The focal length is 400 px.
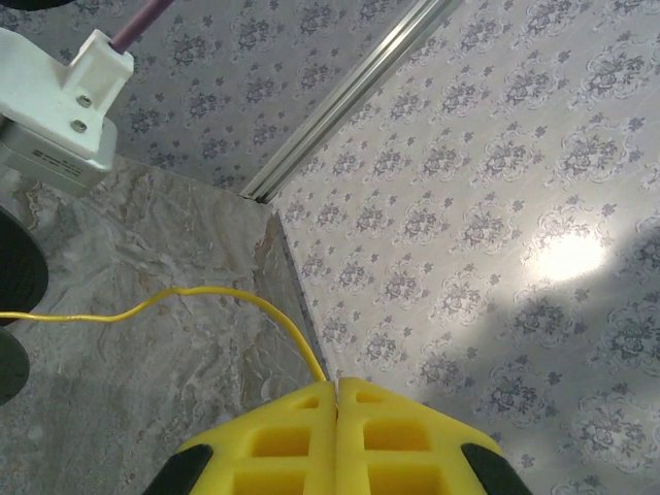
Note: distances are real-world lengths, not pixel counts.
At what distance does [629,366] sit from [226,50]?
1.923 ft

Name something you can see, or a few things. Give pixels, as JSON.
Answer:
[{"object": "cable", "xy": [207, 291]}]

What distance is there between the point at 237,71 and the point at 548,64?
0.402 m

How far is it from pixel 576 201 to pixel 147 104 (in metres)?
0.561

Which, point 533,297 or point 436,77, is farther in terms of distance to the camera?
point 436,77

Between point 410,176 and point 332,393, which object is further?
point 410,176

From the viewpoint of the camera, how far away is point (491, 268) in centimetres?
46.0

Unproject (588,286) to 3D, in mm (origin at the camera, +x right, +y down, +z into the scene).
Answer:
(253, 38, 392)

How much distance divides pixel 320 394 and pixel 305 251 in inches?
23.50

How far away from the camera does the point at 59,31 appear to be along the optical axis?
0.461m

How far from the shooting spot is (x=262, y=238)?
66.7 cm

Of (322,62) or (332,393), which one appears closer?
(332,393)

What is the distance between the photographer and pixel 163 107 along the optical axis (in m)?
0.581

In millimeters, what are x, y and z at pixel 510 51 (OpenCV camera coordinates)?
(222, -244, 494)

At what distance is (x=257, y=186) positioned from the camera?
0.759 metres

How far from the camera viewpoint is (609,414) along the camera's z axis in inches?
14.25

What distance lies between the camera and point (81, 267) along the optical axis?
0.422 m

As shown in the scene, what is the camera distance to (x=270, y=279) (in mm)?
622
